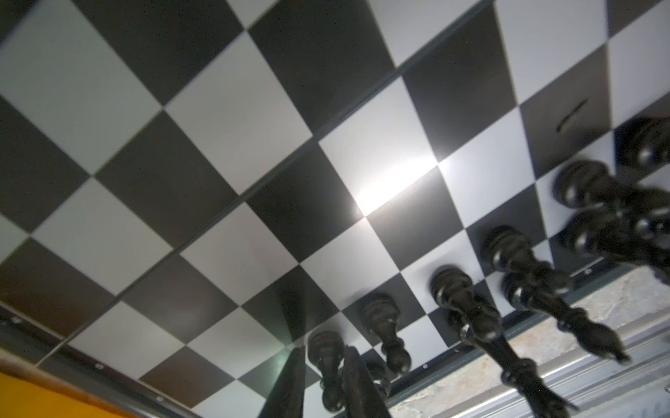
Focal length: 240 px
From the surface at column 246, row 204 to the surface at column 297, row 272 it is 1 inch.
The surface at column 194, row 276 and the surface at column 167, row 384 are 2 inches apart.
In camera coordinates, the surface at column 246, row 204 has a depth of 3 inches.
The distance separating the surface at column 119, row 349 and the surface at column 505, row 50 is roughly 6 inches.
From the lens, the surface at column 167, row 384 is about 4 inches away.
The surface at column 505, row 50 sits 3 inches from the camera.
